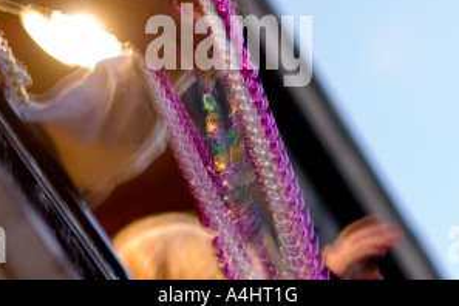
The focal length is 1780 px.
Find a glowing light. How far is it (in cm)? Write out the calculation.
Position in the image: (71, 37)
Endpoints: (22, 22), (121, 53)
Span in pixels = √((121 − 22)² + (53 − 22)²) = 104 px
Actual span ≈ 16.9 cm
Distance from the camera = focal length × actual span ÷ span in pixels = 1780 × 16.9 ÷ 104 = 289.2 cm
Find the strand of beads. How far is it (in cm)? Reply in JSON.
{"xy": [269, 150], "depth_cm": 243.7}
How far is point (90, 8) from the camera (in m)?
2.41
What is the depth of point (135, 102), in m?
2.75
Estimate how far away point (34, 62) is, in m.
3.12
